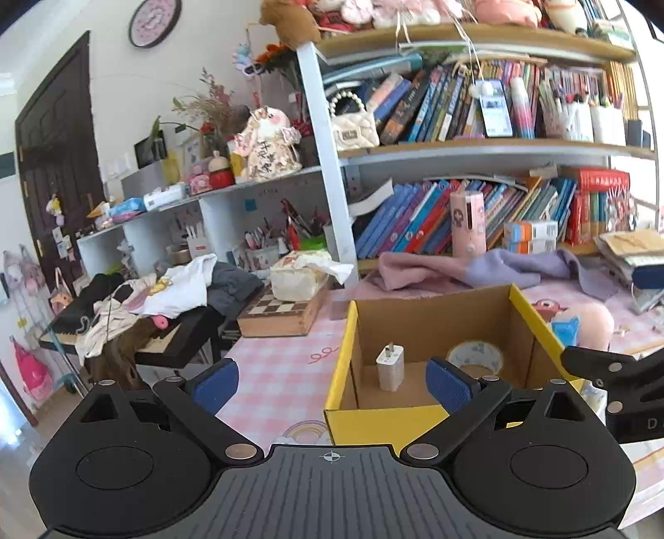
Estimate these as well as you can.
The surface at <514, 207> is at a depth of 68.0 centimeters.
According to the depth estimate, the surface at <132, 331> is 64.8 centimeters from the camera.
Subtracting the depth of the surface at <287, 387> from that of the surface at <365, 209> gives 27.0 centimeters.
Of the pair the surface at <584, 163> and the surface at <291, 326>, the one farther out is the surface at <584, 163>.
